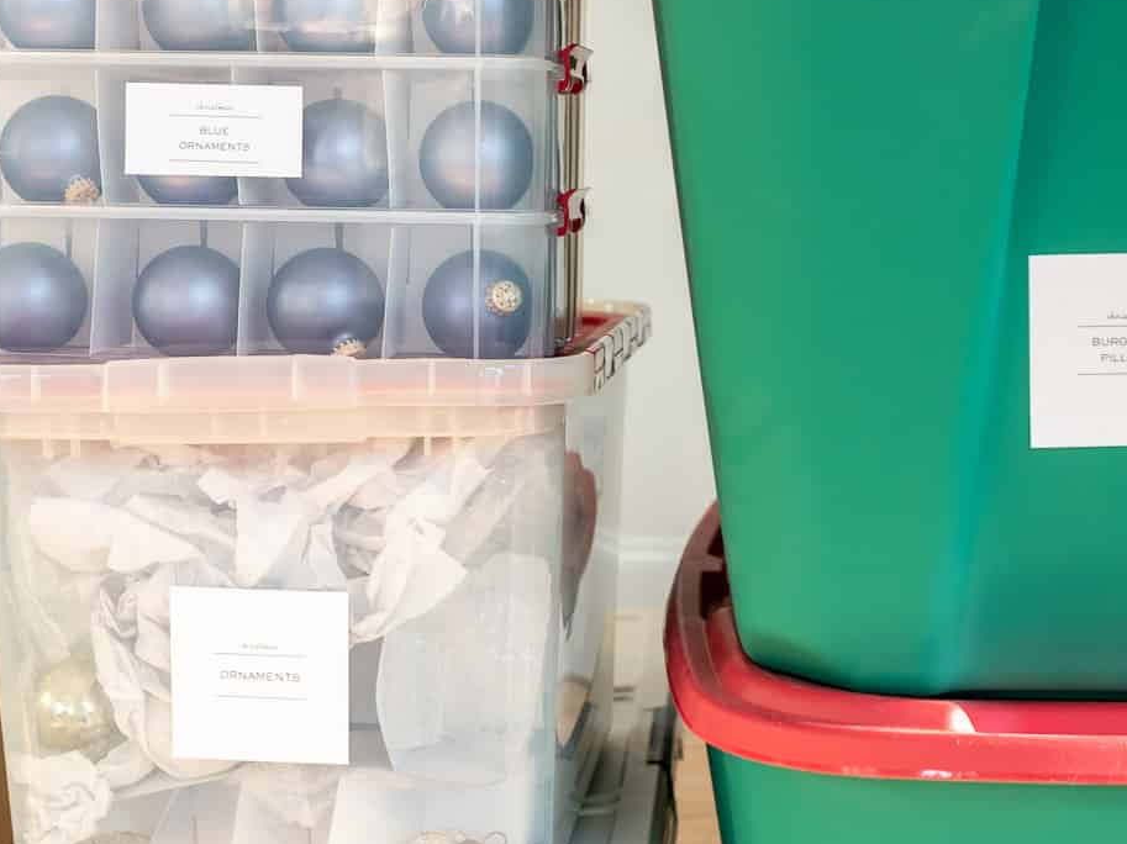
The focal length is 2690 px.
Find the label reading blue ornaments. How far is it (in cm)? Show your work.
Pixel: (215, 128)
Edges: (128, 131), (299, 128)
Span in pixels = sqrt((299 - 128)^2 + (131 - 128)^2) = 171 px
Actual span: about 8.7 cm
Depth = focal length * actual span / span in pixels = 2690 * 8.7 / 171 = 136.9 cm
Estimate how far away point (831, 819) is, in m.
1.309
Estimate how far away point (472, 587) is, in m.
1.398
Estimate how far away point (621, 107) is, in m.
2.995
